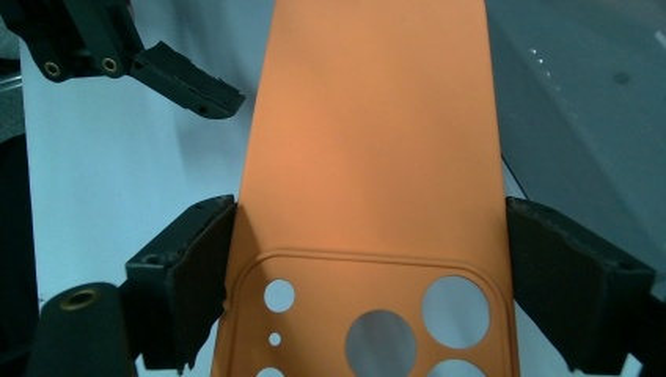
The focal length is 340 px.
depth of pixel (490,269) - 77mm.
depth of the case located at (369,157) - 88mm.
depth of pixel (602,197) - 161mm.
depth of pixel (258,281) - 77mm.
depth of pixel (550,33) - 196mm.
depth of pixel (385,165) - 87mm.
